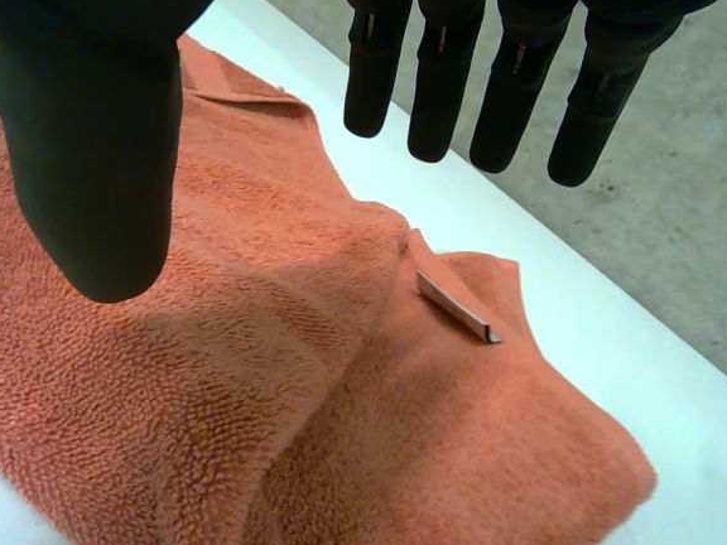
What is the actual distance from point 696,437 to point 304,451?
0.33 metres

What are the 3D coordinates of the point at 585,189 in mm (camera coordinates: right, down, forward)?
(250, -93, 559)

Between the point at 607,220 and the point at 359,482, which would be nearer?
the point at 359,482

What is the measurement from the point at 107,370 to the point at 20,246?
0.189 ft

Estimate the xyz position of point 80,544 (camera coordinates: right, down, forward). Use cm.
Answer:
(-6.9, 6.7, 12.0)

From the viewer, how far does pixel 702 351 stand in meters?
0.52

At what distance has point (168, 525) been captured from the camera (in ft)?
0.41

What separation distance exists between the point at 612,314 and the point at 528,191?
0.626ft

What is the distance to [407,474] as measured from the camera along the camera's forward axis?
0.18 metres

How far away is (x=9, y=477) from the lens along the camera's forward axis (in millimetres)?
124

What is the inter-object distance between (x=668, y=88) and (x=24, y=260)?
567mm

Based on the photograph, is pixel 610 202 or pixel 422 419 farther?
pixel 610 202

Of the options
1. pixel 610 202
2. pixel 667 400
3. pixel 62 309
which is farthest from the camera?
pixel 610 202

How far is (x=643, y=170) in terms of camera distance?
52.2 cm

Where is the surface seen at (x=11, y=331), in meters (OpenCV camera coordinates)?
(-0.107, 0.018, 0.150)

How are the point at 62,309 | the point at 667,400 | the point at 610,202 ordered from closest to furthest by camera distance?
the point at 62,309 < the point at 667,400 < the point at 610,202

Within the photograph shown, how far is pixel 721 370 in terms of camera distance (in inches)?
20.08

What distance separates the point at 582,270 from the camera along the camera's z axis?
525mm

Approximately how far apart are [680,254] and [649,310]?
6.9 centimetres

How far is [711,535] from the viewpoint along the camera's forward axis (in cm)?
26.5

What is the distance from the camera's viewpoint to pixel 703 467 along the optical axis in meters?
0.32

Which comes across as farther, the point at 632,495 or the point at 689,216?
the point at 689,216

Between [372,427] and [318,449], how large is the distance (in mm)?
27
